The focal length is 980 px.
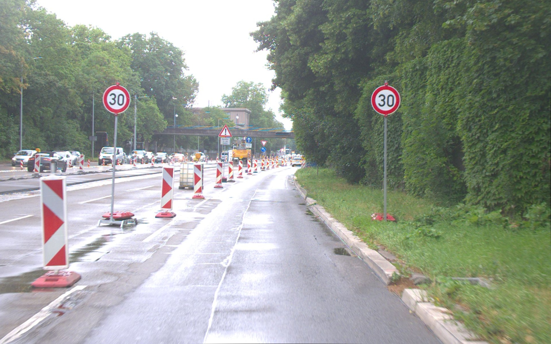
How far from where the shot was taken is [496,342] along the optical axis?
24.5 ft

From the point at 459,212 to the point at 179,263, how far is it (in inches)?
308

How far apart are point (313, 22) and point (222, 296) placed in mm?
31876

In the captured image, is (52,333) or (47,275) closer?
(52,333)

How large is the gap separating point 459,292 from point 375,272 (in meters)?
3.32

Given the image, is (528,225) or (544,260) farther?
(528,225)

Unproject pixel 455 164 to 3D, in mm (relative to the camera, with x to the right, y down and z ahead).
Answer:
(4455, -100, 24131)

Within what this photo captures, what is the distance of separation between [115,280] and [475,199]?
1247 cm

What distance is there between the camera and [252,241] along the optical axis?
1789 centimetres

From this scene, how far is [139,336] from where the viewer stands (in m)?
8.32

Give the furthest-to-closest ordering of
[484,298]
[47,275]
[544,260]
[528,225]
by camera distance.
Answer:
[528,225] → [544,260] → [47,275] → [484,298]

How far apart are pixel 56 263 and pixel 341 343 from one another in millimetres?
4539

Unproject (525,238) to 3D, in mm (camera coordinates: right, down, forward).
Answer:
(4015, 1108, 15663)

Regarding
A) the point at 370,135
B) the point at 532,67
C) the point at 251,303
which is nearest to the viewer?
the point at 251,303

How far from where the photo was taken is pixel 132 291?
11151 mm

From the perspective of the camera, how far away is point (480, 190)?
70.8ft

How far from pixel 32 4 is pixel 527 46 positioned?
2304 inches

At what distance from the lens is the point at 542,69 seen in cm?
1970

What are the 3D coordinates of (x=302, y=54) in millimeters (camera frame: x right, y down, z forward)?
(1310, -5134, 44290)

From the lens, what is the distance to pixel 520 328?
7601 millimetres

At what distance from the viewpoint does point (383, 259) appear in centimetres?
1407

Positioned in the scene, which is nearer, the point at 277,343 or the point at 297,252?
the point at 277,343

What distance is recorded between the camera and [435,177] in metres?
24.5
